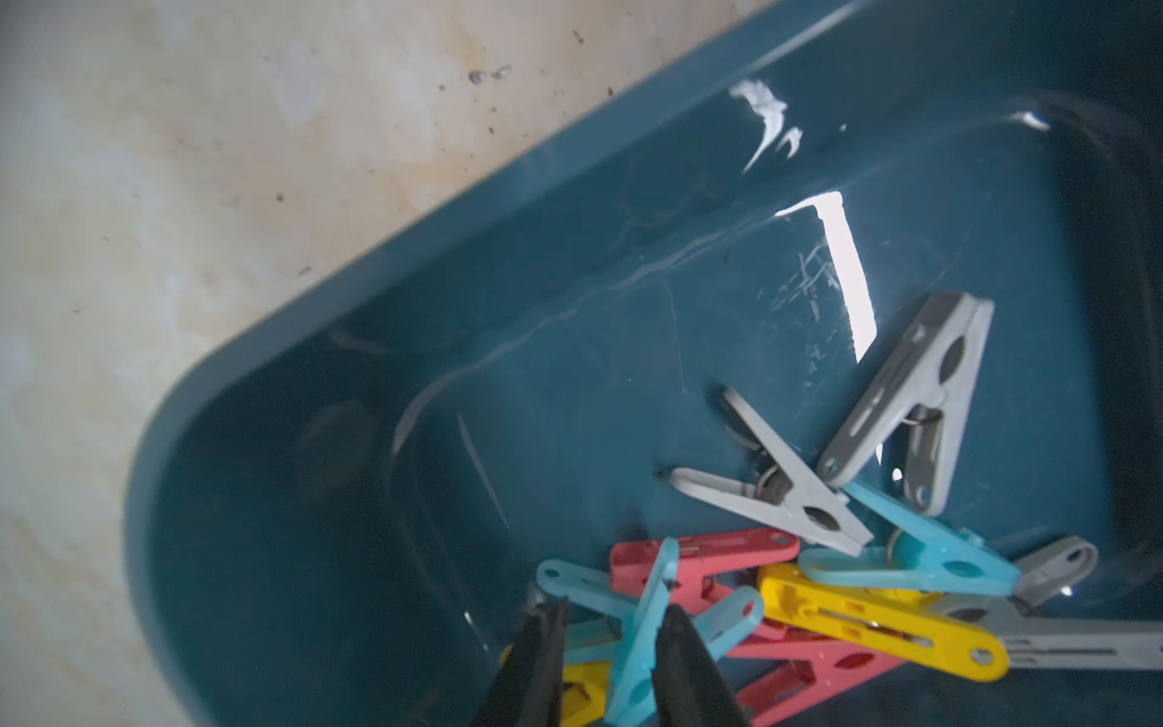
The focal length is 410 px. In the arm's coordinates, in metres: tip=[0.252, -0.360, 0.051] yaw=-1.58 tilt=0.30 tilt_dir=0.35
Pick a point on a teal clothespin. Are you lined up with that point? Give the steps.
Teal clothespin: pixel (649, 604)
Spot straight below the gripper: (607, 528)
Error right in the picture ≈ 0.012 m
Error up in the picture ≈ -0.005 m
Picture right, in the arm's axes = (cos(yaw), sin(yaw)) = (cos(-1.58), sin(-1.58)) = (-0.009, -1.000)
Picture up, in the arm's axes = (-sin(yaw), cos(yaw)) = (1.000, -0.009)
Move = error right × picture right + error up × picture up = 0.012 × (-0.009, -1.000) + (-0.005) × (1.000, -0.009) = (-0.005, -0.012) m
Goal = tip + move = (0.252, -0.360) + (-0.005, -0.012) = (0.247, -0.372) m
Distance to move = √((-0.005)² + (-0.012)²) = 0.013 m
Lined up (within 0.02 m)? 0.013 < 0.02, so yes
